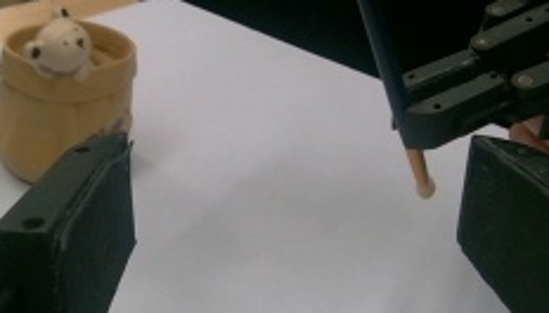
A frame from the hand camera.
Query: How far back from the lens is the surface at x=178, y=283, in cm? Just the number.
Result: 26.4
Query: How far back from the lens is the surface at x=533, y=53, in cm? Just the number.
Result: 22.7
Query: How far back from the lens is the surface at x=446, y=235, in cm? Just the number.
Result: 35.1
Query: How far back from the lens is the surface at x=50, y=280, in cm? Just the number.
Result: 6.9
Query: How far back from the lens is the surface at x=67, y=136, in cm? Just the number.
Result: 27.9
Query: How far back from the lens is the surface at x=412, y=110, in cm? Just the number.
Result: 20.3
